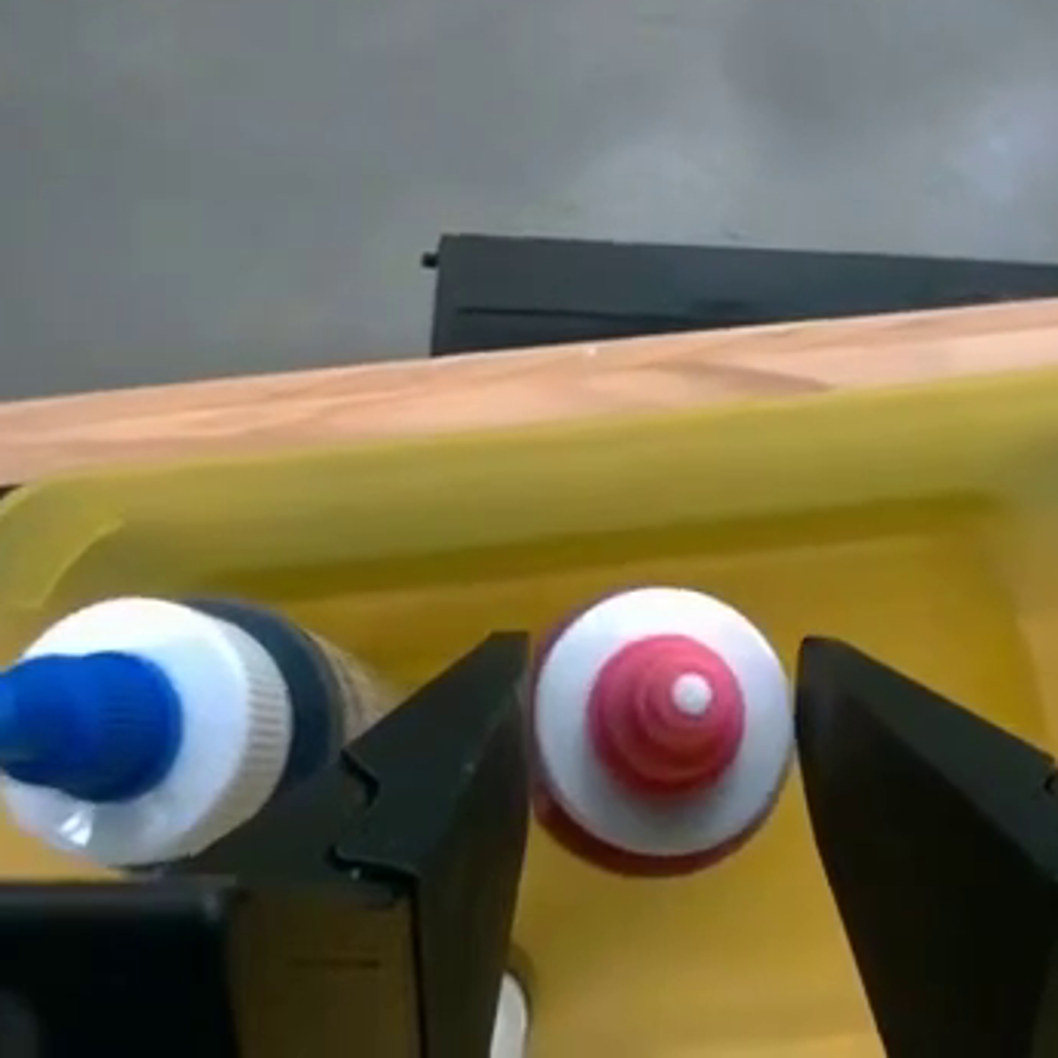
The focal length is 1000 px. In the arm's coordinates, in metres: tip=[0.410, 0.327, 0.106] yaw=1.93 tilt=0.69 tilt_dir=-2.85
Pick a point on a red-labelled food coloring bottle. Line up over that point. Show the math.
Red-labelled food coloring bottle: pixel (660, 703)
Spot straight below the gripper: (682, 687)
Offset right in the picture ≈ -0.005 m
Offset up in the picture ≈ -0.005 m
Picture right, in the arm's axes = (cos(yaw), sin(yaw)) = (cos(1.93), sin(1.93)) = (-0.352, 0.936)
Picture up, in the arm's axes = (-sin(yaw), cos(yaw)) = (-0.936, -0.352)
Move = offset right × picture right + offset up × picture up = -0.005 × (-0.352, 0.936) + (-0.005) × (-0.936, -0.352) = (0.006, -0.003) m
Target = tip + move = (0.410, 0.327) + (0.006, -0.003) = (0.416, 0.324) m
Length of the move = √(0.006² + (-0.003)²) = 0.007 m
Lined up before the move (within 0.02 m)? 0.007 < 0.02, so yes
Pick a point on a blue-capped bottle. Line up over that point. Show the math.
Blue-capped bottle: pixel (170, 706)
Spot straight below the gripper: (682, 687)
Offset right in the picture ≈ -0.052 m
Offset up in the picture ≈ -0.005 m
Picture right, in the arm's axes = (cos(yaw), sin(yaw)) = (cos(1.93), sin(1.93)) = (-0.352, 0.936)
Picture up, in the arm's axes = (-sin(yaw), cos(yaw)) = (-0.936, -0.352)
Move = offset right × picture right + offset up × picture up = -0.052 × (-0.352, 0.936) + (-0.005) × (-0.936, -0.352) = (0.023, -0.047) m
Target = tip + move = (0.410, 0.327) + (0.023, -0.047) = (0.433, 0.280) m
Length of the move = √(0.023² + (-0.047)²) = 0.052 m
Lined up before the move (within 0.02 m)? 0.052 ≥ 0.02, so no
